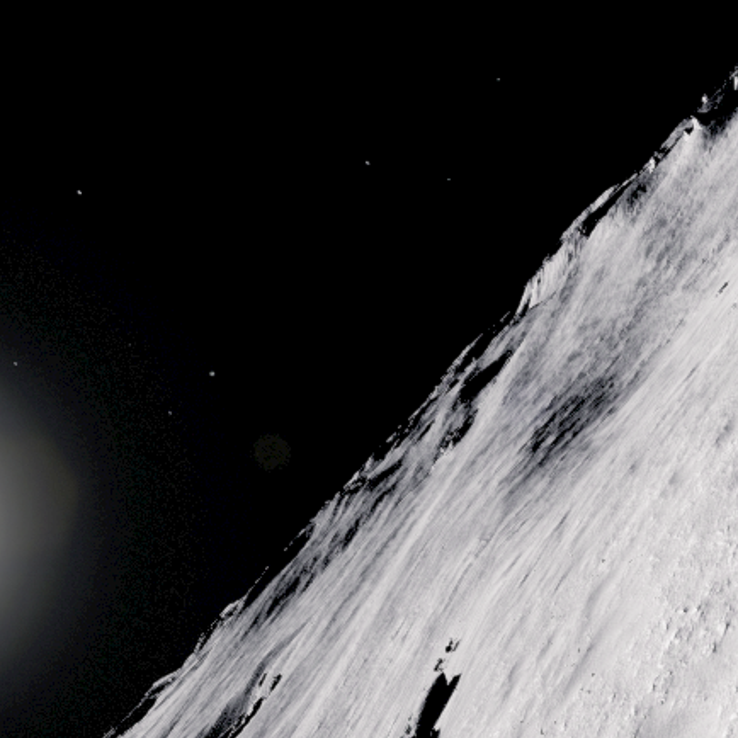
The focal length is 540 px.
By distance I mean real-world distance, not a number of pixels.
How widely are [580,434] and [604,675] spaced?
26.0m

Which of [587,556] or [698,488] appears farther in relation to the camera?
[587,556]

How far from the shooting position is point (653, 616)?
17.3 ft

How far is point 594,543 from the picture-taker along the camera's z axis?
9.82 metres

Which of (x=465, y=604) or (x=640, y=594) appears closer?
(x=640, y=594)

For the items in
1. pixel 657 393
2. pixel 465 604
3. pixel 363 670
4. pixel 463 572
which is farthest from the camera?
pixel 363 670

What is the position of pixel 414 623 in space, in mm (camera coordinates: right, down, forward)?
(2639, 14571, 29377)

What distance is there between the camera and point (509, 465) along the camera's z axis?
4063 centimetres

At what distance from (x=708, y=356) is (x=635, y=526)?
28.8 ft

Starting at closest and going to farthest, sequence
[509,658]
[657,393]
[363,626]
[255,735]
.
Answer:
[509,658]
[657,393]
[363,626]
[255,735]

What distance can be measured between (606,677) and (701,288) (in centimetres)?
3974

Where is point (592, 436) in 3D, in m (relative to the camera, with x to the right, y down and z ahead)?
(11.00, 3.42, 26.09)

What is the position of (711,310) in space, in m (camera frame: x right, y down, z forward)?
(15.66, -2.51, 24.86)

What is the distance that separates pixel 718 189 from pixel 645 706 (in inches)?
2892

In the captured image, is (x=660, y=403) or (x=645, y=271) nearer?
(x=660, y=403)

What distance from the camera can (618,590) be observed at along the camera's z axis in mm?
6811

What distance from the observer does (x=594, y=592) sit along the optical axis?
7.71 m

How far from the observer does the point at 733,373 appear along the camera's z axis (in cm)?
968

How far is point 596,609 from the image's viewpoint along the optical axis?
710 cm

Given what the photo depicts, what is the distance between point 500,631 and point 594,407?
84.9ft

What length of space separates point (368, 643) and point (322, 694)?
1059cm

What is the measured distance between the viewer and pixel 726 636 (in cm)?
384

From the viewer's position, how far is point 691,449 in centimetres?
846
